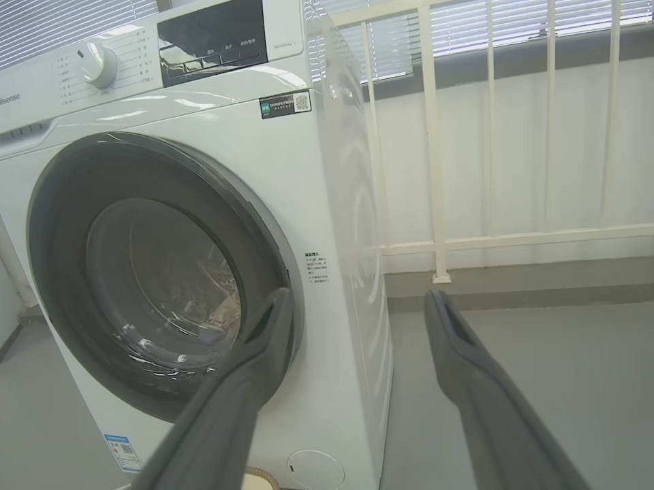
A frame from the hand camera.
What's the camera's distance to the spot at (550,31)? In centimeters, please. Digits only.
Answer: 108.4
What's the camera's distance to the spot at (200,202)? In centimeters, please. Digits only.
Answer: 45.3
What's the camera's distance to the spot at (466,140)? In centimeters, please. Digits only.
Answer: 129.2
